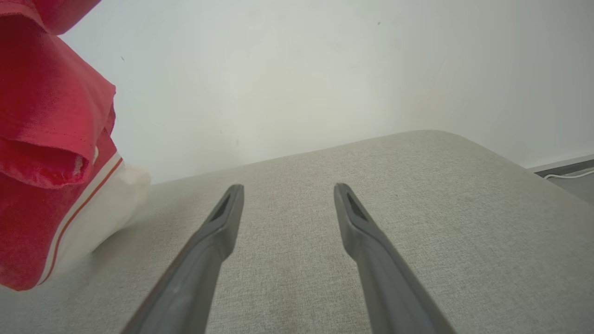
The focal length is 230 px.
The scene depth at the surface at (520, 143) is 0.581 m.
The direct distance between the surface at (158, 174) and the surface at (247, 94) works out to 0.315 m.
From the viewpoint of this photo, the surface at (247, 94) is 0.504 m away.
A straight line from the surface at (233, 181) to the surface at (447, 87) would be 0.518 m long.
